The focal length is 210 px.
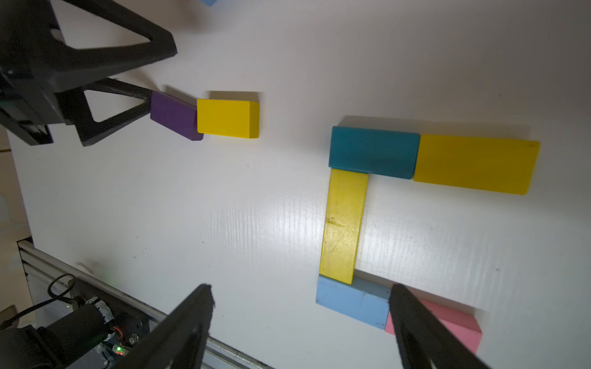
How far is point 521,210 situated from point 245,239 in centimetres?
22.1

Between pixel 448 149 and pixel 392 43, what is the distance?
7.8cm

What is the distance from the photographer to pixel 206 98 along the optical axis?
0.666 feet

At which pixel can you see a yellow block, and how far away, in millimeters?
[476,163], 129 millimeters

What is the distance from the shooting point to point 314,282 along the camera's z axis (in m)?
0.198

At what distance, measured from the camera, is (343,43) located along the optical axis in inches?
6.06

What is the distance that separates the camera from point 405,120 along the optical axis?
0.150 m

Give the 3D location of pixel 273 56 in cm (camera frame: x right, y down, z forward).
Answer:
(-2.0, -9.8, 17.3)

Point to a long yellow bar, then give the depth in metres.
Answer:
(343, 225), 0.169 metres

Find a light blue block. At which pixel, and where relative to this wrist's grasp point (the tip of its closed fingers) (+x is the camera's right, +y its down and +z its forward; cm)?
(351, 302), offset (4.5, 4.4, 8.0)

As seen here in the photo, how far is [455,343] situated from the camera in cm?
6.6

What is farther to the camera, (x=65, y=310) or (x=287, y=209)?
(x=65, y=310)

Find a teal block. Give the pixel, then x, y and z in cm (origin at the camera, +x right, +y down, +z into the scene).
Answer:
(374, 151), at (5.5, -2.1, 14.8)

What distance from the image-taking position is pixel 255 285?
0.224 m

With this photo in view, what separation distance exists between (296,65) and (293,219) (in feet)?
0.408

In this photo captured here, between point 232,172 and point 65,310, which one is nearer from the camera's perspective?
point 232,172

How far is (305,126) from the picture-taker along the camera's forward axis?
0.572ft

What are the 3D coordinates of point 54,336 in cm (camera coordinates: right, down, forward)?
(-33.5, 19.9, 28.5)

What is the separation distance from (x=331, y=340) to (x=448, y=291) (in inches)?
4.50

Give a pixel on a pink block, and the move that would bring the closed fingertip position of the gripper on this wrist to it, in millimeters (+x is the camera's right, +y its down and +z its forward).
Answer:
(460, 326), offset (118, 47, 55)

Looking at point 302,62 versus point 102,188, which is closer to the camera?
point 302,62

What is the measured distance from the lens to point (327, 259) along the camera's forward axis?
7.05 inches
